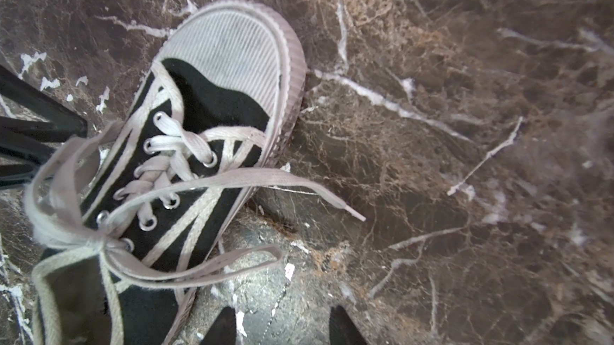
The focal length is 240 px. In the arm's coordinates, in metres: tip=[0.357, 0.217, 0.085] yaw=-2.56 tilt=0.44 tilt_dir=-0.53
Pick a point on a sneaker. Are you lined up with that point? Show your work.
Sneaker: at (125, 267)
Going straight down, the gripper lands at: (301, 253)
Gap right in the picture ≈ -0.076 m
Gap up in the picture ≈ 0.013 m, after correcting for the viewing angle (in raw pixels, the point is below the landing spot)
Picture right, in the arm's axes = (cos(yaw), sin(yaw)) = (cos(-2.56), sin(-2.56)) = (-0.836, -0.549)
Picture up, in the arm's axes = (-sin(yaw), cos(yaw)) = (0.549, -0.836)
Move = gap right · picture right + gap up · picture up = -0.076 · (-0.836, -0.549) + 0.013 · (0.549, -0.836) = (0.071, 0.031) m
Goal = tip + move = (0.357, 0.217) + (0.071, 0.031) = (0.428, 0.248) m
Distance to move = √(0.071² + 0.031²) = 0.077 m
Lined up (within 0.02 m)? 0.077 ≥ 0.02, so no
